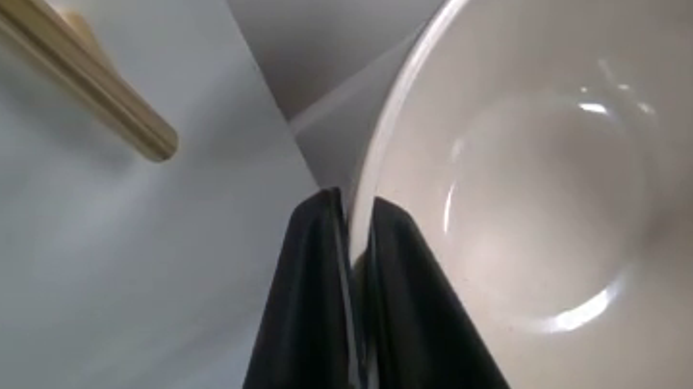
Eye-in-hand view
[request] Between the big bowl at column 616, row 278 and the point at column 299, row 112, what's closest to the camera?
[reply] the big bowl at column 616, row 278
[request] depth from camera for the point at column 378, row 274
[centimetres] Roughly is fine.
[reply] 9 centimetres
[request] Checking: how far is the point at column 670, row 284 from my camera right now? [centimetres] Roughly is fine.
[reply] 17 centimetres
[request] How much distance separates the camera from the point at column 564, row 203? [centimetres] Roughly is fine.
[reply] 17 centimetres
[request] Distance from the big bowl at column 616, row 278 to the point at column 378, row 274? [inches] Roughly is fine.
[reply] 4 inches
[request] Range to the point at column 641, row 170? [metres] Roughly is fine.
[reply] 0.17 metres
